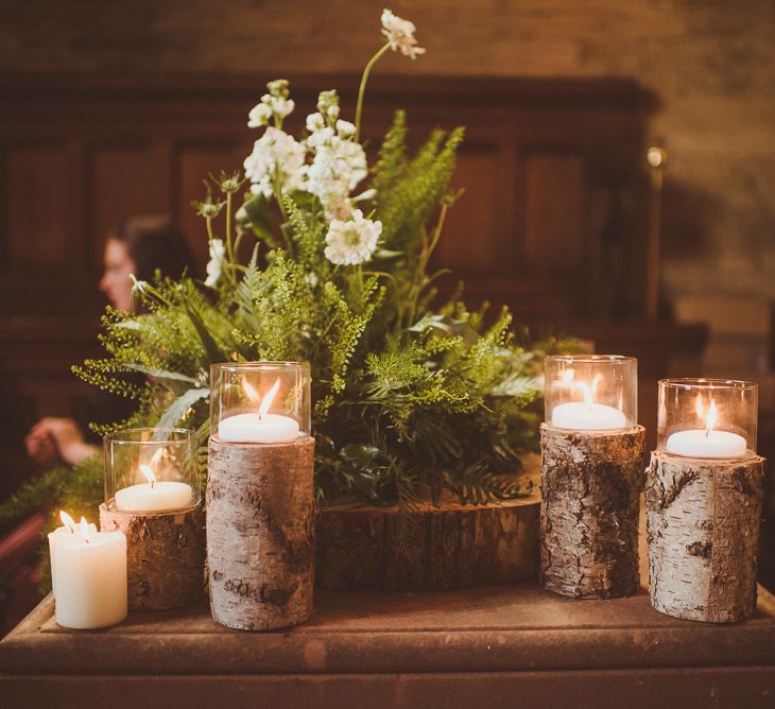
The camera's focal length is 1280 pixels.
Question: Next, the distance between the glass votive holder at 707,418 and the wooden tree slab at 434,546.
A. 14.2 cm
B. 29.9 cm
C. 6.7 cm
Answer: B.

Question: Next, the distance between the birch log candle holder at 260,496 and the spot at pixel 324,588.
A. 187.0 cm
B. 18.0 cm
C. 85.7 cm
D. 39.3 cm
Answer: B.

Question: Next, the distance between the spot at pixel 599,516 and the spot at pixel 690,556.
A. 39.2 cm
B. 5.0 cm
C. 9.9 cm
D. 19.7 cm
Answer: C.

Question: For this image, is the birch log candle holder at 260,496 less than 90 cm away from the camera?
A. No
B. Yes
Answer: A.

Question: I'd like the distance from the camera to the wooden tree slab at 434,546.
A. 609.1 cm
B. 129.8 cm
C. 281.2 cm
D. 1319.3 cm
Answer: B.

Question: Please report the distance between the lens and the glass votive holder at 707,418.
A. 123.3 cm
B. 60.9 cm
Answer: A.

